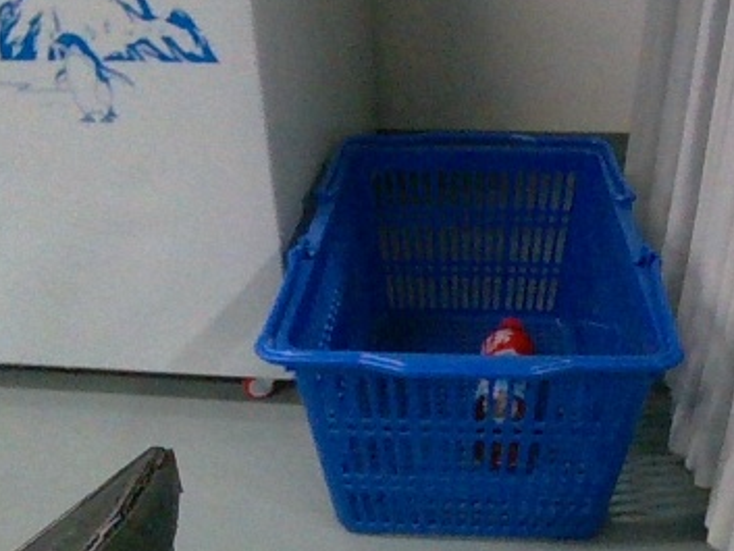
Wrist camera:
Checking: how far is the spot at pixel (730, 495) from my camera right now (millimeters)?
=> 698mm or so.
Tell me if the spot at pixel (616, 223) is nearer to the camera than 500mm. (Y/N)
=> N
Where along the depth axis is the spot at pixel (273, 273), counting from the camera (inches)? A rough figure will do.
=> I'd estimate 34in.
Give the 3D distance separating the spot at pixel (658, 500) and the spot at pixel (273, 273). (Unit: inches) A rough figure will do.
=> Just about 18in.
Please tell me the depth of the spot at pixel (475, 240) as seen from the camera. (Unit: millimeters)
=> 1038mm from the camera.
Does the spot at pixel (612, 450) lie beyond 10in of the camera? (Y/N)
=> Y
